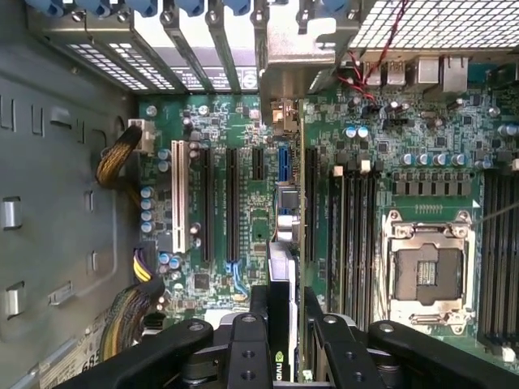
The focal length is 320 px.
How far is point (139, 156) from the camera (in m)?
0.252
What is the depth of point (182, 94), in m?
0.249
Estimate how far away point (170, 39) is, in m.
0.154
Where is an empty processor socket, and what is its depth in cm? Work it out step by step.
Location: (426, 271)
Edges: (389, 272), (473, 272)
Apparent span = 473 - 389 = 84 px
True span ≈ 6.7 cm
Depth = focal length * true span / apparent span = 320 * 6.7 / 84 = 25.5 cm
